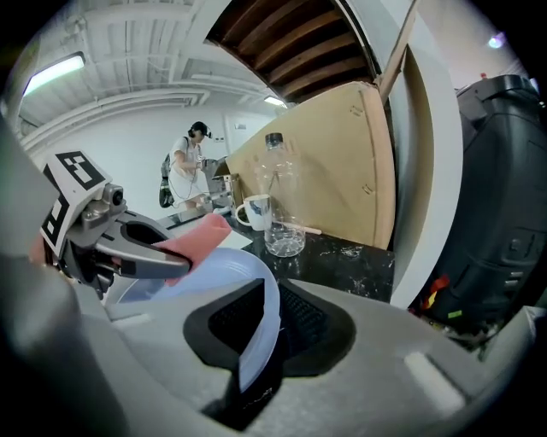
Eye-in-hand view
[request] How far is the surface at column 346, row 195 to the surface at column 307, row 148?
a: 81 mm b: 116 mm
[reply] b
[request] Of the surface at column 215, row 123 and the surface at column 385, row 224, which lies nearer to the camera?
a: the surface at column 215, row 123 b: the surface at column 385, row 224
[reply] b
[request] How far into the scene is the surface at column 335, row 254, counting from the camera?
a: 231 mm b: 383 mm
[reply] a
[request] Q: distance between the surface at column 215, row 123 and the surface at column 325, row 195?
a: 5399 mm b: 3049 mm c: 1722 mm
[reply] b
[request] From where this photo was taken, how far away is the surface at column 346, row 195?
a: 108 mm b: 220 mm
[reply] b
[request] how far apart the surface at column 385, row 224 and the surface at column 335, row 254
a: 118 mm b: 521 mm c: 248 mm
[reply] a
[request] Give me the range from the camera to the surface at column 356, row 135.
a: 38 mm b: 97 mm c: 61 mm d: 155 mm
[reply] d
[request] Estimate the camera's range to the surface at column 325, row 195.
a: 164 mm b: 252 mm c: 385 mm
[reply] b
